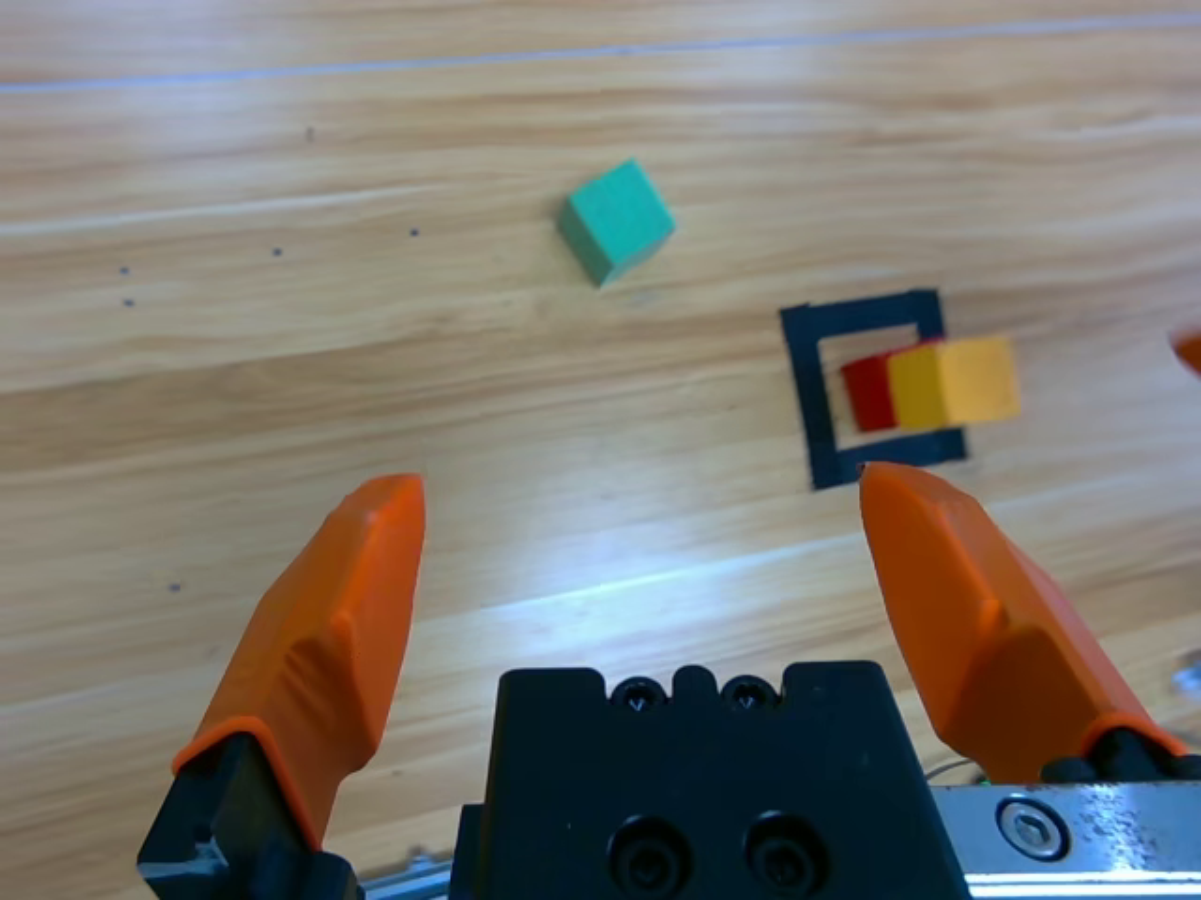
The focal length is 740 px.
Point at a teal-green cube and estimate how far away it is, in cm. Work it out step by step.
Position in the image: (614, 220)
Endpoints: (572, 250), (657, 194)
Apparent size = √((657 - 572)² + (250 - 194)²) = 102 px
Physical size ≈ 5.1 cm
Distance from the camera = focal length × physical size / apparent size = 740 × 5.1 / 102 = 37.0 cm
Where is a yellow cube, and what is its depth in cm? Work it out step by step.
Position in the image: (948, 383)
Endpoints: (947, 341), (959, 424)
Apparent size = √((959 - 947)² + (424 - 341)²) = 84 px
Physical size ≈ 3.9 cm
Distance from the camera = focal length × physical size / apparent size = 740 × 3.9 / 84 = 34.4 cm
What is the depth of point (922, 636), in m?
0.113
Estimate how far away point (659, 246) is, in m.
0.385
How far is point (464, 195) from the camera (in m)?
0.382
